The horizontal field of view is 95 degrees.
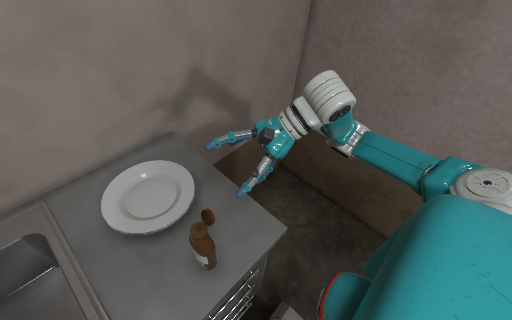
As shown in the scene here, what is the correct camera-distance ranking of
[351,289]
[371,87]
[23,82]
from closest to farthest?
[351,289] < [23,82] < [371,87]

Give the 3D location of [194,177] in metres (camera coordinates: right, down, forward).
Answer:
(-0.215, 0.061, 0.825)

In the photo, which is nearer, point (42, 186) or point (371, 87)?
point (42, 186)

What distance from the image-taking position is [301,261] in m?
1.550

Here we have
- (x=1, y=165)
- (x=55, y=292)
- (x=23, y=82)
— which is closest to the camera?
(x=23, y=82)

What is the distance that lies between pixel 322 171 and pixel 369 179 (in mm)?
349

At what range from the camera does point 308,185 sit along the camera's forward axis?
1980 millimetres

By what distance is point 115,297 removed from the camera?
1.843 ft

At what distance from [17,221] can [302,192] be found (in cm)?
165.4

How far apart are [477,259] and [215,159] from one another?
118.1cm

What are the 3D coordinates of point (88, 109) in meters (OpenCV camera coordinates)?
(-0.504, -0.152, 0.709)

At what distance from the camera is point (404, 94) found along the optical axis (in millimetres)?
1133

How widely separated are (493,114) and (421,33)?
0.435m

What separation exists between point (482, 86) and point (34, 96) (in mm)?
1497

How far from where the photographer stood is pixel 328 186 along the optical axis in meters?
1.819

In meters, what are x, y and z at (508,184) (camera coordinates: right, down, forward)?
(0.399, 0.039, 0.373)

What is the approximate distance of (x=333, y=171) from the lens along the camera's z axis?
1.704m

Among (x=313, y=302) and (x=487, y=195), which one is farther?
(x=313, y=302)

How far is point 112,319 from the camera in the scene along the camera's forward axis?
1.746 ft

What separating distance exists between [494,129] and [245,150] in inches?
46.99

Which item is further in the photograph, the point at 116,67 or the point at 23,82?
the point at 116,67

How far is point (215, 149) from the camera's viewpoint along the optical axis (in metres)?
1.290

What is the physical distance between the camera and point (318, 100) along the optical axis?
0.386m
